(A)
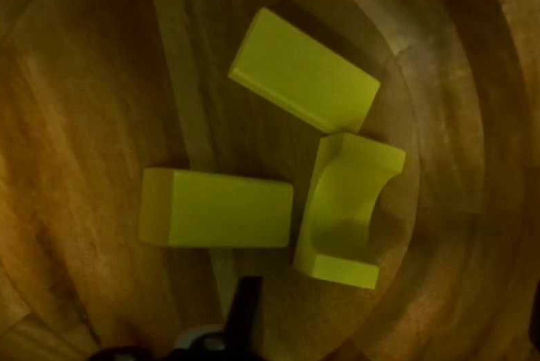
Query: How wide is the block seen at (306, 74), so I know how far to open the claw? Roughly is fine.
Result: 3 cm
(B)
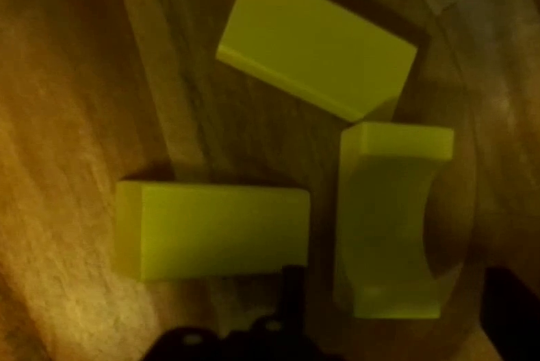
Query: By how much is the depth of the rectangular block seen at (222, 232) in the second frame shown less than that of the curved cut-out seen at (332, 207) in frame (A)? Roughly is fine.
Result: 6 cm
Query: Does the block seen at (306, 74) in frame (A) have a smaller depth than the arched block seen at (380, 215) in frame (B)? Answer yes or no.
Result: no
